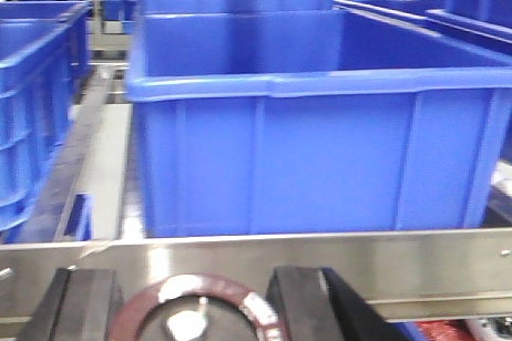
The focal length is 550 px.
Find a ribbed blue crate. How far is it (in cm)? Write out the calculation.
Pixel: (300, 130)
Edge pixels: (135, 126), (509, 115)
Apparent size = √((509 - 135)² + (126 - 115)²) = 374 px
True size ≈ 32.8 cm
Depth = focal length × true size / apparent size = 550 × 32.8 / 374 = 48.2 cm
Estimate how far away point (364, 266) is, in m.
0.512
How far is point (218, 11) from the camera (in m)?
0.868
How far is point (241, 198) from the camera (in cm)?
48.8
